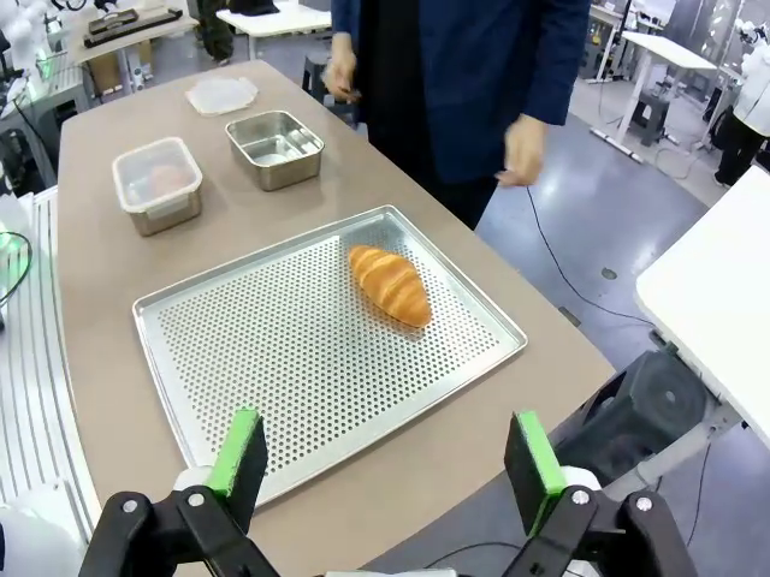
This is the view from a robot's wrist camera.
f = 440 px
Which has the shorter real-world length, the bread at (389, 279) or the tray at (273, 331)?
bread

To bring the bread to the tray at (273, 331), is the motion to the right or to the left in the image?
left

